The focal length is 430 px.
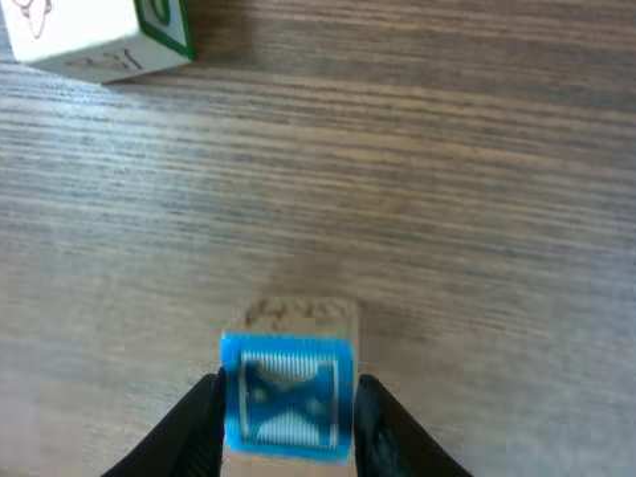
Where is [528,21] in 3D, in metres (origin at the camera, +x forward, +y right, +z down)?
(0.107, 0.051, -0.053)

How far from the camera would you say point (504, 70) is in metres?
0.110

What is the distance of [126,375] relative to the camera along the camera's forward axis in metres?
0.134

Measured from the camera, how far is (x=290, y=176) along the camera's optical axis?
0.119 meters

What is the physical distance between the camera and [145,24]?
0.088 m

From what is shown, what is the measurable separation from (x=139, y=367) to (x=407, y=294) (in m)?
0.086

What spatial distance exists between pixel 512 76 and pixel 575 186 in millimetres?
32

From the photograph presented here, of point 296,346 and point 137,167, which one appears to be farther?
point 137,167

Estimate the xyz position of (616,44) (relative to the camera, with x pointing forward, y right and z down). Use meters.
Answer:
(0.107, 0.071, -0.047)

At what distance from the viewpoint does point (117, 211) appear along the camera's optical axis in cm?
12.5

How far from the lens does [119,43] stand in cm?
8.9

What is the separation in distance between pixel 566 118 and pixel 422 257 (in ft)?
0.162

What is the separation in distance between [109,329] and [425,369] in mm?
97

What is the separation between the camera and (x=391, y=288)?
4.78 inches

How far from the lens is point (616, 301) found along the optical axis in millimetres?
117

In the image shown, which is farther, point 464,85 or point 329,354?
point 464,85

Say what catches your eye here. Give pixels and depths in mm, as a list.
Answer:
- green-edged cube [97, 33]: 87 mm
